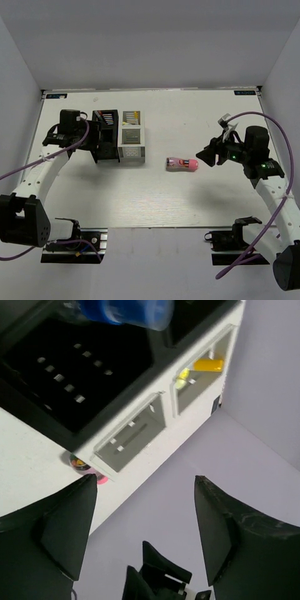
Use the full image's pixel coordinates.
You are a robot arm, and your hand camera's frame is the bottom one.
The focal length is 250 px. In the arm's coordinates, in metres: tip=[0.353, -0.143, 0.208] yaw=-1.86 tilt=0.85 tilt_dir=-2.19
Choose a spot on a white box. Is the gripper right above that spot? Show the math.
White box: pixel (140, 428)
Going straight down, the gripper lands at: (80, 422)
Offset right in the picture ≈ 0.062 m
Offset up in the picture ≈ -0.099 m
Picture right, in the arm's axes = (cos(yaw), sin(yaw)) = (cos(-1.86), sin(-1.86)) = (-0.285, -0.958)
Picture up, in the arm's axes = (-sin(yaw), cos(yaw)) = (0.958, -0.285)
Move = offset right × picture right + offset up × picture up = 0.062 × (-0.285, -0.958) + (-0.099) × (0.958, -0.285) = (-0.113, -0.031) m
Goal = tip + move = (0.353, -0.143) + (-0.113, -0.031) = (0.240, -0.174) m
Length of the move = √((-0.113)² + (-0.031)²) = 0.117 m
Lined up (within 0.02 m)? 0.117 ≥ 0.02, so no
